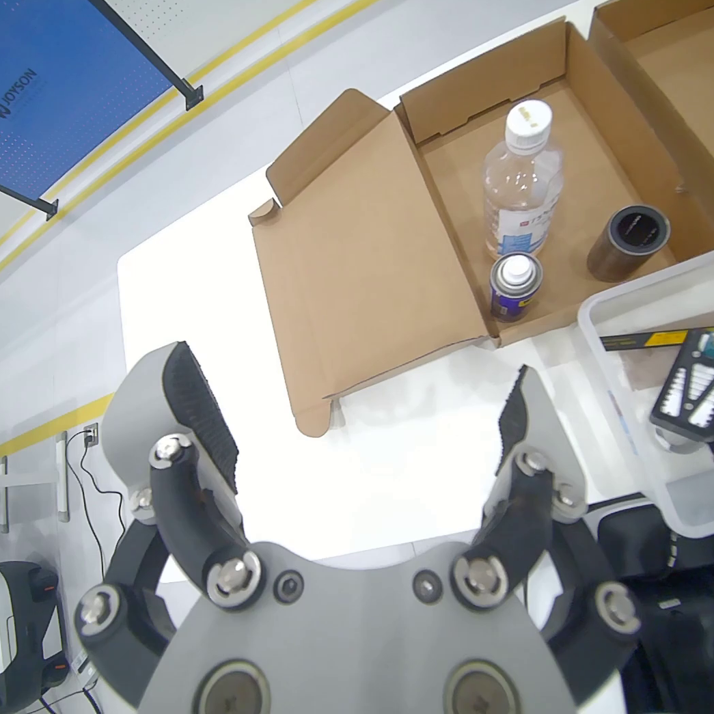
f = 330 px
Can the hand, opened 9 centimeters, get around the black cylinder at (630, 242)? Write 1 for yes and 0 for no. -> 1
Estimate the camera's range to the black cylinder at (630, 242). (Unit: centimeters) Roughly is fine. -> About 30 centimeters from the camera.
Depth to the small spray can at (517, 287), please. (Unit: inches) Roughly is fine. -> Roughly 11 inches from the viewpoint.
